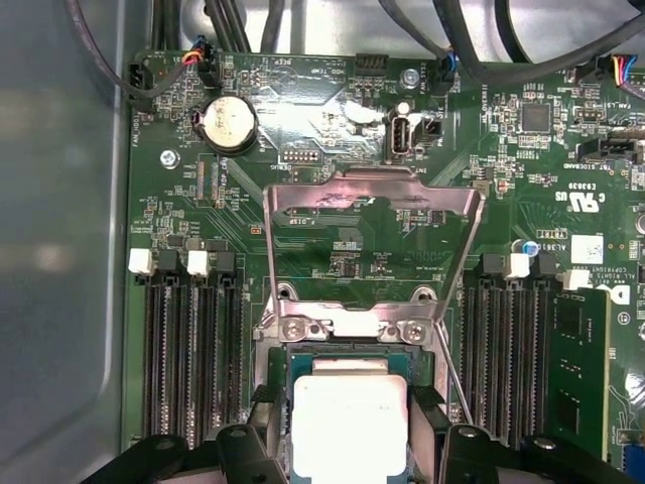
Distance from camera to the cpu near x=348, y=429: does it exceed 63 millimeters? (yes/no) yes
Estimate the distance between the camera and point x=340, y=158. Measure in mm. No need to be exact. 161 millimeters
What is the depth value of point x=543, y=241 in mm? No need to be exact. 162 millimeters
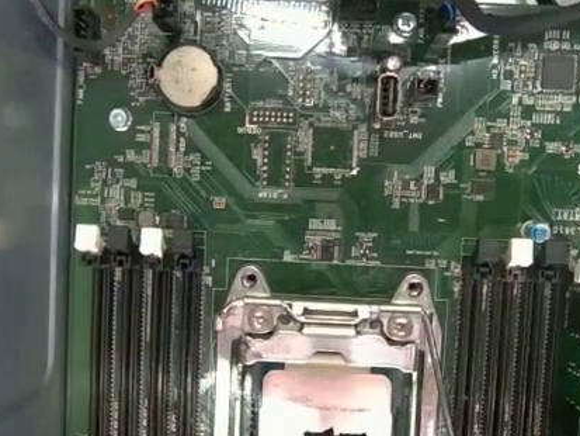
Distance from camera to point x=517, y=96: does it exceed 500 millimeters? (yes/no) no
Estimate the distance between the camera and the cpu near x=309, y=400. Measure in mm. No need to be exact. 183 millimeters
What is the depth value of point x=285, y=384 in mm? No need to be exact. 184 millimeters
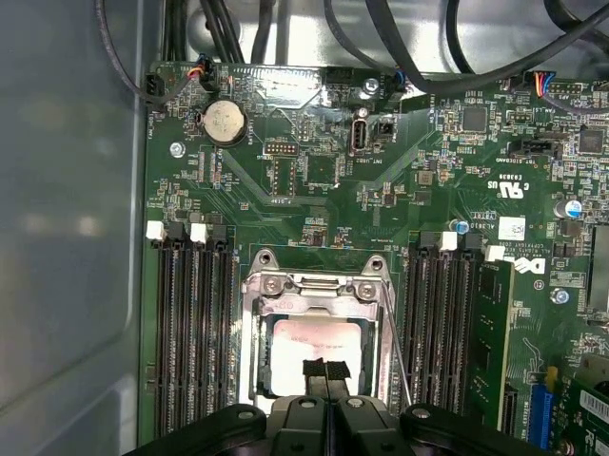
Distance from camera to point x=546, y=247: does it exceed 100 millimeters? (yes/no) yes
Estimate the distance between the camera and the grey case wall near x=67, y=238. Measure in mm. No need to be exact. 138 millimeters
What is the depth value of point x=129, y=307 in mm? No need to be exact. 187 millimeters
